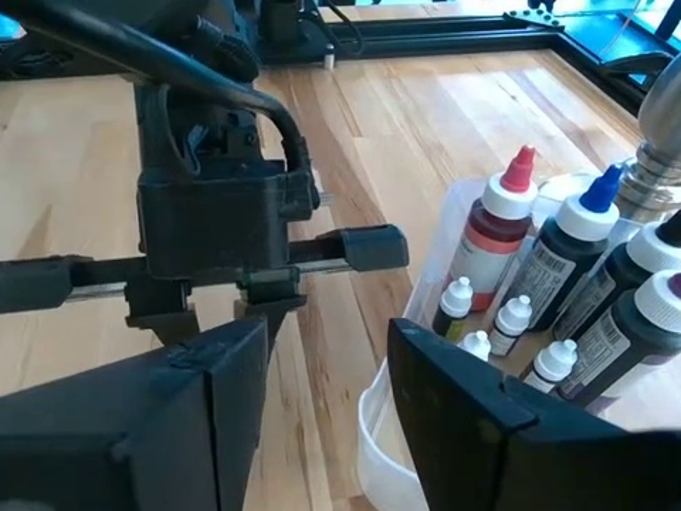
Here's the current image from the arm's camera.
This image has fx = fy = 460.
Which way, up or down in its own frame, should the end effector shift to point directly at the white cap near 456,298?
down
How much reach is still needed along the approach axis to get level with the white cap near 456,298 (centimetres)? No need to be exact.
15 cm
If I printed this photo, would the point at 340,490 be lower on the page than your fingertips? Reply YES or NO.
YES
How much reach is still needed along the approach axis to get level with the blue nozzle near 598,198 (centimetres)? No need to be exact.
14 cm
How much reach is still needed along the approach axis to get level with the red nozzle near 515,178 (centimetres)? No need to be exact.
15 cm
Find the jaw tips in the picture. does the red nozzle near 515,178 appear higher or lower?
higher
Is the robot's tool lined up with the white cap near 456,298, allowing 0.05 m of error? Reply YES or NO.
NO
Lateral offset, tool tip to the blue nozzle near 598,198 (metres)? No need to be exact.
right 0.15 m
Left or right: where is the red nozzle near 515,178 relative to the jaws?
right
